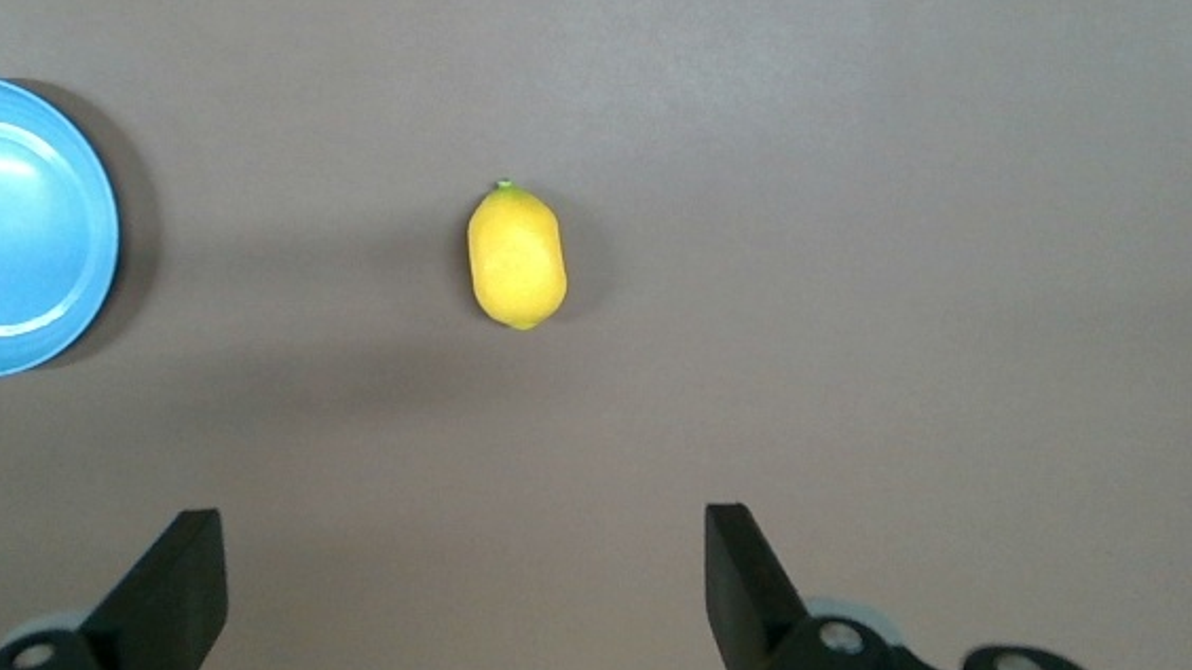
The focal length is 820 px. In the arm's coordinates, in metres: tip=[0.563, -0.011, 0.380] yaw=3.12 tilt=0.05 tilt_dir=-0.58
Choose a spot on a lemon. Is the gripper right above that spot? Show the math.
Lemon: pixel (518, 269)
Spot straight below the gripper: (519, 273)
Error right in the image ≈ -0.001 m
Error up in the image ≈ 0.002 m
Image right, in the arm's axes = (cos(yaw), sin(yaw)) = (cos(3.12), sin(3.12)) = (-1.000, 0.022)
Image up, in the arm's axes = (-sin(yaw), cos(yaw)) = (-0.022, -1.000)
Move = error right * image right + error up * image up = -0.001 * (-1.000, 0.022) + 0.002 * (-0.022, -1.000) = (0.001, -0.002) m
Target = tip + move = (0.563, -0.011) + (0.001, -0.002) = (0.564, -0.013) m
Length of the move = sqrt(0.001^2 + (-0.002)^2) = 0.002 m
Lined up (within 0.02 m)? 0.002 < 0.02, so yes
